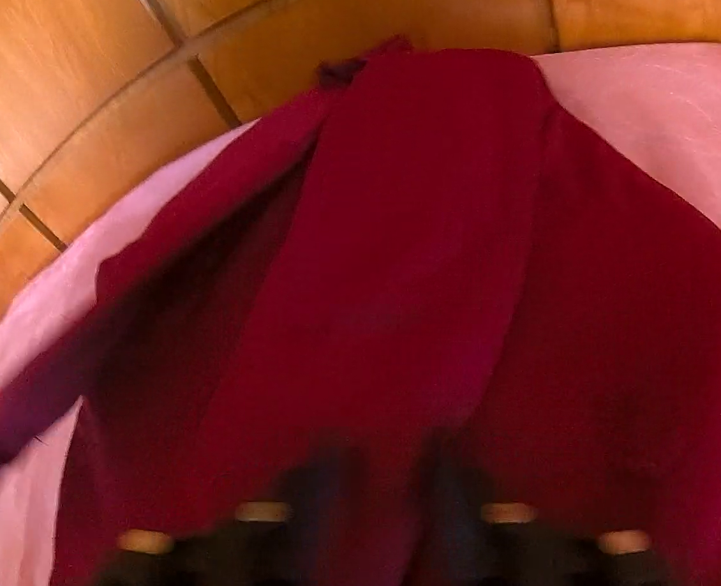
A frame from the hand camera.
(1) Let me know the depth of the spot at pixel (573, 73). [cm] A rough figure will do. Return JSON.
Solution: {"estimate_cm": 29}
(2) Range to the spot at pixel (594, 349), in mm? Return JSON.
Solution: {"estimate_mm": 135}
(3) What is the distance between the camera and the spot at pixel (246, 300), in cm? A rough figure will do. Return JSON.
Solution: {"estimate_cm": 21}
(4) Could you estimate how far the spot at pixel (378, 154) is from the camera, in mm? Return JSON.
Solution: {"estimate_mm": 240}
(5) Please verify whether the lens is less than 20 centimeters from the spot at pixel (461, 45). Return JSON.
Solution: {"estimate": false}
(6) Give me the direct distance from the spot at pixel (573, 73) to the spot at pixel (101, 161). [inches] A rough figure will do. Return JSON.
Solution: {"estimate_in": 23}
